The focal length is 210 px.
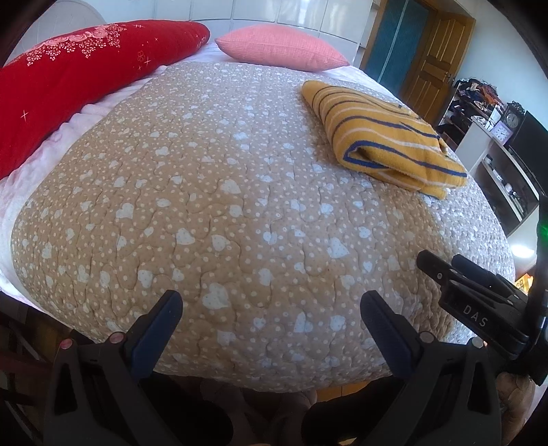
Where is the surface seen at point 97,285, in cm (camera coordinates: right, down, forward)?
(-13.1, 4.1, 11.4)

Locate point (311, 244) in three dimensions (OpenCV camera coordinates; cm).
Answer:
(3.1, 1.1, 16.0)

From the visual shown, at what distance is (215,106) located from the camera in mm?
291

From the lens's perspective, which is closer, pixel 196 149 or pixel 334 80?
pixel 196 149

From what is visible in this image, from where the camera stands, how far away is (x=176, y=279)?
0.129 m

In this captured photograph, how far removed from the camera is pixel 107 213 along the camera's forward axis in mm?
140

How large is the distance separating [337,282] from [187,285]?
107mm

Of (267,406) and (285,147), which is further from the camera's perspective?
(267,406)

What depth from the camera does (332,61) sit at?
1.601ft

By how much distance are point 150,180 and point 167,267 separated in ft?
0.309

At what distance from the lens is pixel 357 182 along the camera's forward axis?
22.0 cm

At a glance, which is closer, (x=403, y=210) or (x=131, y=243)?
(x=131, y=243)

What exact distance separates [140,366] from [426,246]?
0.255m

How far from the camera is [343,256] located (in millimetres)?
160

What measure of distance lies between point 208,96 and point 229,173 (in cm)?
24.1

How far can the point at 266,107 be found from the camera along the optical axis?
0.305m

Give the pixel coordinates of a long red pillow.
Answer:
[78,82]

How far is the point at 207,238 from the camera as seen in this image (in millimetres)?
149
